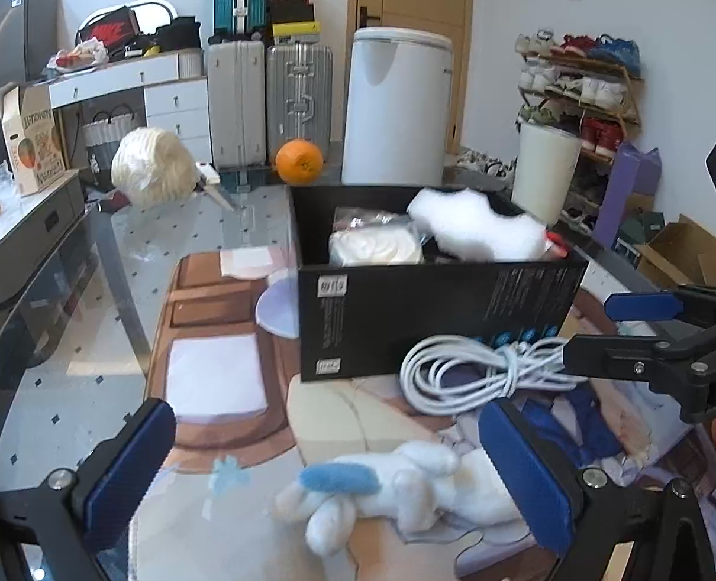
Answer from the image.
From the camera's viewpoint, is point (396,60) closer in than point (526,12)? Answer: Yep
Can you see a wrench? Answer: Nope
Are the camera and point (590,147) less than 2.5 meters apart? Answer: Yep
Where in the image can you see a printed mat? It may not be in the frame, in which case answer 'missing'. Answer: (224,546)
